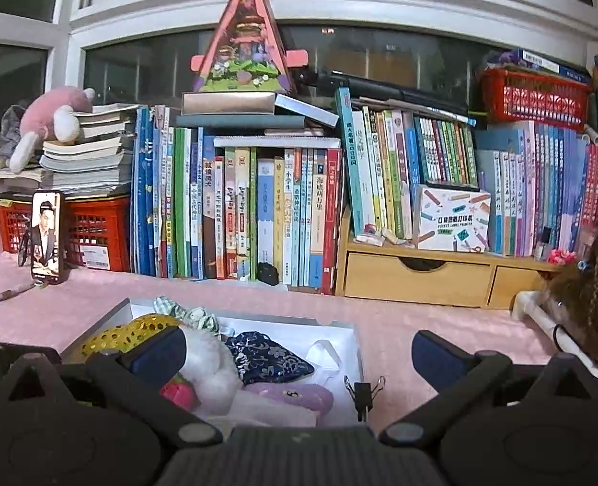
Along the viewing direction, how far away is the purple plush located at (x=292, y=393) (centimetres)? About 26.8 cm
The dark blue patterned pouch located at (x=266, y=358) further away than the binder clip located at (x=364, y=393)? Yes
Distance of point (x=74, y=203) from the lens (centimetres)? About 54.6 cm
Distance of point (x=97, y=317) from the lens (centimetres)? About 43.6 cm
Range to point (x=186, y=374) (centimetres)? About 27.7 cm
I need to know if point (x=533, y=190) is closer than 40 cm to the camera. No
